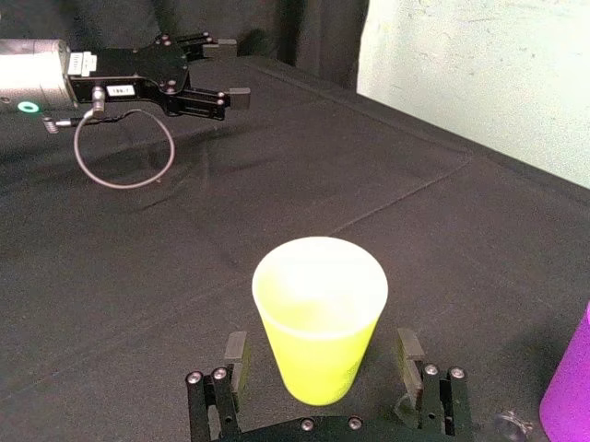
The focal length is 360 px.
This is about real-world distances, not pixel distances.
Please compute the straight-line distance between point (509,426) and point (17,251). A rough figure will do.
about 39 cm
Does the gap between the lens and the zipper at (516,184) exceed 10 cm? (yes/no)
I can't see the zipper here.
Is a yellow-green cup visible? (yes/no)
yes
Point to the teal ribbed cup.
I don't see any teal ribbed cup in this image.
